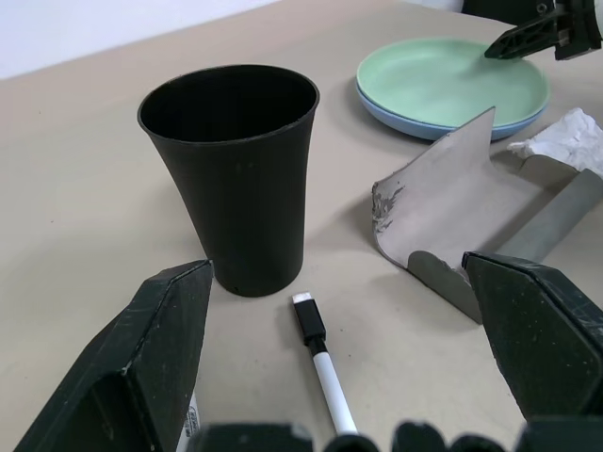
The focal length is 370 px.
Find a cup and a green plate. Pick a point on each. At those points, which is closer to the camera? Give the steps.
Cup: at (252, 179), depth ≈ 15.9 cm
Green plate: at (438, 82), depth ≈ 43.0 cm
Comparison: 15.9 < 43.0
Closer: cup
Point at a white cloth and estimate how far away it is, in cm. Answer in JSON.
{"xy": [572, 141], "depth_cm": 29.8}
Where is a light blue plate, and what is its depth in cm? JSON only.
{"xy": [424, 131], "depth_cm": 32.8}
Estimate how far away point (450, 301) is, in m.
0.216
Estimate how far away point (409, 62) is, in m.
0.456
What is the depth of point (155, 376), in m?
0.065
